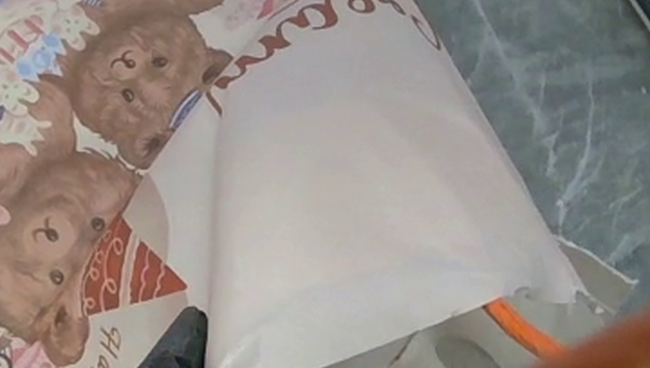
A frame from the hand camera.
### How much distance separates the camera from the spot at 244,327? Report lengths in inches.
4.8

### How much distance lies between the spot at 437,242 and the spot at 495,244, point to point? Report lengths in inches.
0.4

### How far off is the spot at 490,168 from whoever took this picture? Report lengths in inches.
6.2

